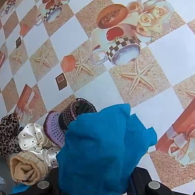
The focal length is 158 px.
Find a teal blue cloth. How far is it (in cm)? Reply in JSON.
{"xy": [101, 157], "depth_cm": 8.0}
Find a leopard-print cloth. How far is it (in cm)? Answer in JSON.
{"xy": [6, 135], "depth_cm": 29.1}
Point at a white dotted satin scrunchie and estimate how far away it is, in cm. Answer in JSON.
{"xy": [33, 140], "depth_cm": 22.4}
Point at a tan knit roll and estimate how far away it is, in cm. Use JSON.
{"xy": [27, 168], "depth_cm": 19.7}
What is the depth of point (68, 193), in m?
0.079
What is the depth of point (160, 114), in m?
0.190
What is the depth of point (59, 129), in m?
0.207
